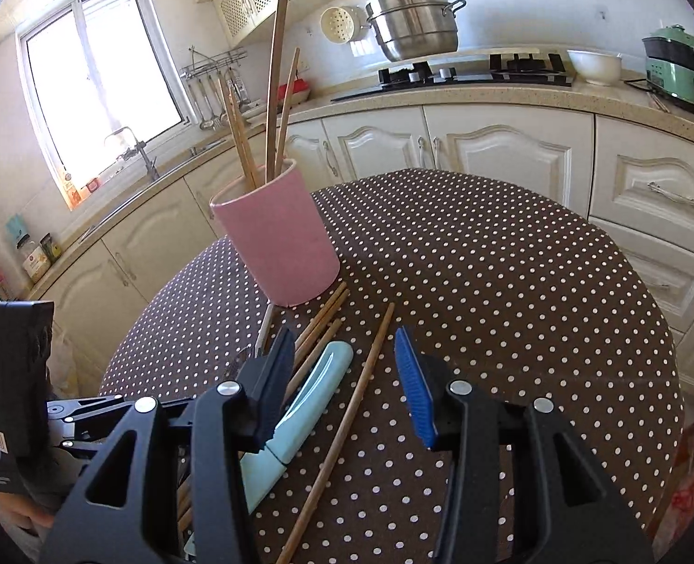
**Question:** How far apart, point to point, are the knife at pixel column 306, row 393 and the lone chopstick at pixel column 358, row 397? A rough figure will do.
**Answer:** 0.03 metres.

**Question:** When you look at this picture and think about how far things are from the camera, which would you say is nearer, the lone chopstick at pixel column 358, row 397 or the spot at column 197, row 404?
**Answer:** The spot at column 197, row 404.

**Question:** How far is the knife at pixel column 306, row 393 from where the picture was taken? A rough figure will do.
**Answer:** 0.18 metres.

**Question:** The spot at column 482, row 188 — depth? A rough figure will do.
**Answer:** 0.30 metres.

**Question:** Estimate the camera's range to the spot at column 266, row 297. A rough figure will do.
**Answer:** 0.28 metres.

**Question:** Judge whether the spot at column 363, row 180 lies more than 0.2 metres away from the camera. Reply YES or NO.
**Answer:** YES.

